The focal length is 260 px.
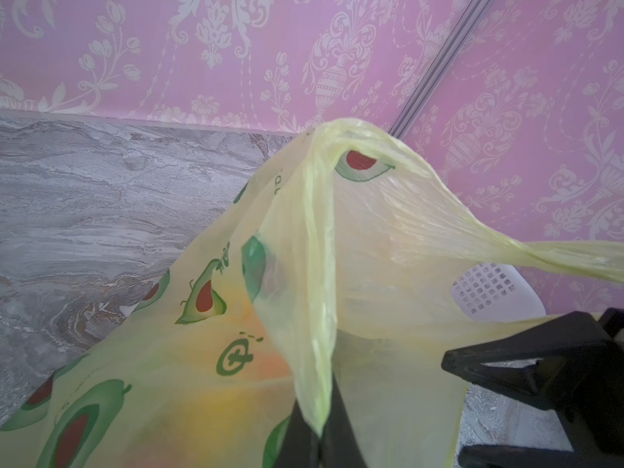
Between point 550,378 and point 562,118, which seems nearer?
point 550,378

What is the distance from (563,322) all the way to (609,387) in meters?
0.033

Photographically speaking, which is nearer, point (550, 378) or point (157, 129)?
point (550, 378)

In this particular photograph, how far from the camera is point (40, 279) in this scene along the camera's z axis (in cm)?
26.3

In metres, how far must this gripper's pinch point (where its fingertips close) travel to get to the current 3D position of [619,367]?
0.155

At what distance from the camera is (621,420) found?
0.423 ft

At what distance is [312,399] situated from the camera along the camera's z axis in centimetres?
7.4

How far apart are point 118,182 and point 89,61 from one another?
0.184 m

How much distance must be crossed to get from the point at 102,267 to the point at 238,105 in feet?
1.270

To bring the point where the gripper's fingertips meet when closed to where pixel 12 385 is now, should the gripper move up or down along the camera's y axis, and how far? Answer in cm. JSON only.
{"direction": "down", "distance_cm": 6.1}

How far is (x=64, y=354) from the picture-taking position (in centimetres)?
23.7

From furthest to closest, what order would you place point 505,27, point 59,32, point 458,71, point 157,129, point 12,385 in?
point 458,71 → point 505,27 → point 157,129 → point 59,32 → point 12,385

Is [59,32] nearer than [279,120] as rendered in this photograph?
Yes

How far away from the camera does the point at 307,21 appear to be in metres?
0.489

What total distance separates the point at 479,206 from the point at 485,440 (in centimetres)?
54.7

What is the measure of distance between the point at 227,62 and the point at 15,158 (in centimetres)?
32.7

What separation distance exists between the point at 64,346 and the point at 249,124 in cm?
47.3

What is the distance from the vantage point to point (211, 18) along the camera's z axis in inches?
16.50

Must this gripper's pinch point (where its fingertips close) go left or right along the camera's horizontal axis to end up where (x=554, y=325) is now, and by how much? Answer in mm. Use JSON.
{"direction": "right", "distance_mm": 134}

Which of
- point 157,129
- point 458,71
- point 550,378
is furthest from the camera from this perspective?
point 458,71

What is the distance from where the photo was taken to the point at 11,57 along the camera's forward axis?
1.160ft

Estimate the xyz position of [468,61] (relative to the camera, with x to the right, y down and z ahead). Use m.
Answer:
(0.416, -0.429, 0.679)

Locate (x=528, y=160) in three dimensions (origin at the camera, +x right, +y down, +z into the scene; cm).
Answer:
(51.9, -16.5, 61.1)

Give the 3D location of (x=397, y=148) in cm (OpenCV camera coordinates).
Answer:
(4.3, -4.0, 12.9)

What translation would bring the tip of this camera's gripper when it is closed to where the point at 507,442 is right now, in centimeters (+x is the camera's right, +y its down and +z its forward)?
(25.8, 20.9, 25.0)

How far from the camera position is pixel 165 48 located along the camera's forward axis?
42.1 cm

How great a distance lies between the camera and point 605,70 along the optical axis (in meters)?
0.495
